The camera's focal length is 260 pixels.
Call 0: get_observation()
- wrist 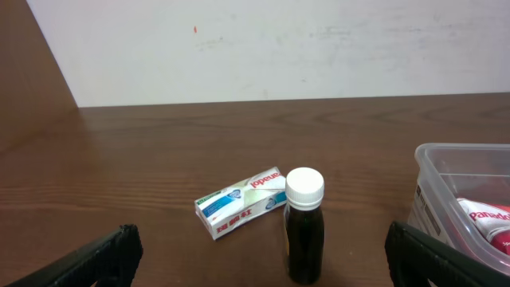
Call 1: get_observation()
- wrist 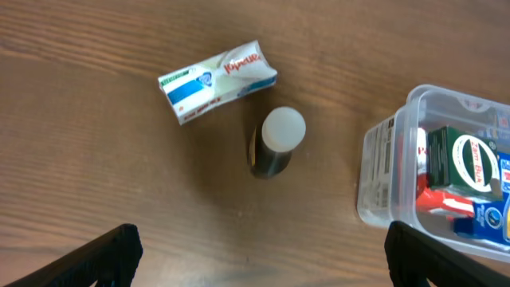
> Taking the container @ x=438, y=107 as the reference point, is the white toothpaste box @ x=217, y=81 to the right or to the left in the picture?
left
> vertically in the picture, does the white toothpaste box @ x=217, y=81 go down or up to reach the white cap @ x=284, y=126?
down
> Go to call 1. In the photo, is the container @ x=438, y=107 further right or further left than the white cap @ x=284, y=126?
right
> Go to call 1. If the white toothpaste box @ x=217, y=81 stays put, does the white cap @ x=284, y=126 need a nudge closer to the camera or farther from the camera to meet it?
farther
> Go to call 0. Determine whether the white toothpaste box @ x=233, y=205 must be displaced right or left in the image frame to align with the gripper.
right
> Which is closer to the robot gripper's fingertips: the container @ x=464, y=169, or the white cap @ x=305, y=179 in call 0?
the white cap
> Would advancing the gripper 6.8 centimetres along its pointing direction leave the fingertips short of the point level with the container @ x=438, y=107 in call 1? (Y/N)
Y
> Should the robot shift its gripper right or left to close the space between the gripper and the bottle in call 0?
right
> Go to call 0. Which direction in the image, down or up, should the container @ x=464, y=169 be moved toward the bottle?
down
